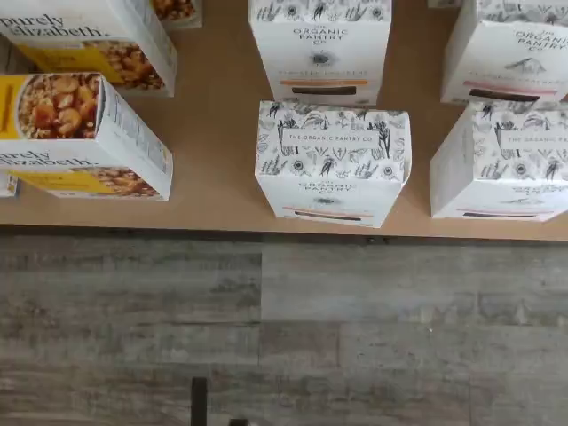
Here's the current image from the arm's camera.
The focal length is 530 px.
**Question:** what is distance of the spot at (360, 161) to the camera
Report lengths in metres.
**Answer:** 0.421 m

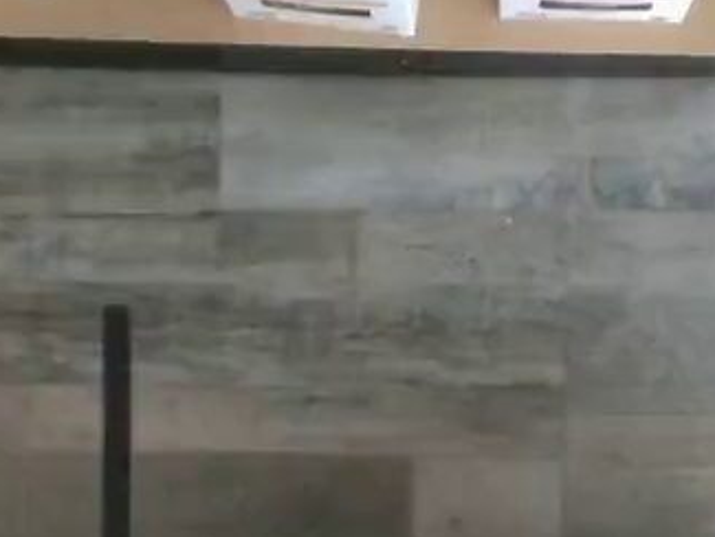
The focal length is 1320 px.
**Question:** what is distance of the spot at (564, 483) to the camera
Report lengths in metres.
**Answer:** 0.907 m

